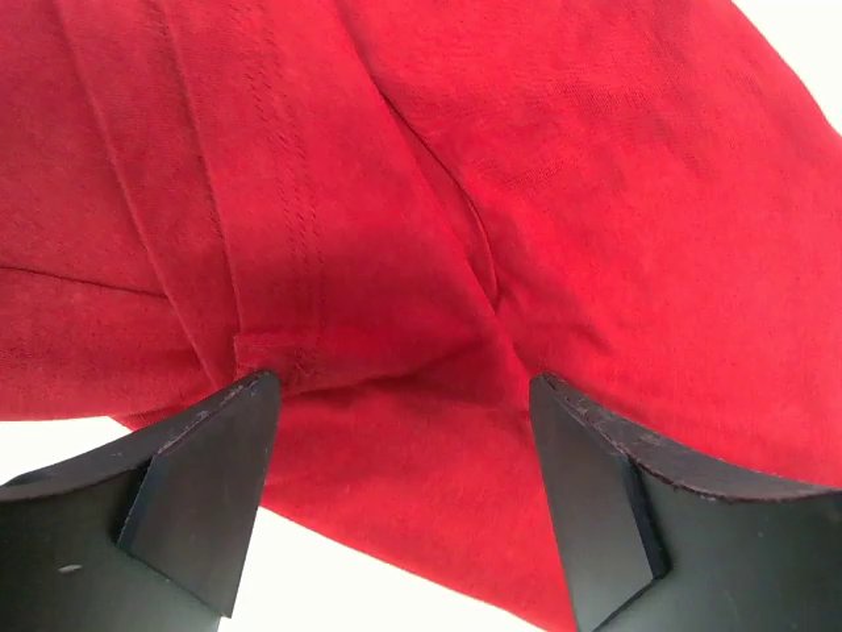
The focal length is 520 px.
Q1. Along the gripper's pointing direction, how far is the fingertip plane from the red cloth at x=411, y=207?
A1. 4.0 cm

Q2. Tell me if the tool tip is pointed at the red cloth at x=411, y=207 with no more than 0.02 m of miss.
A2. Nope

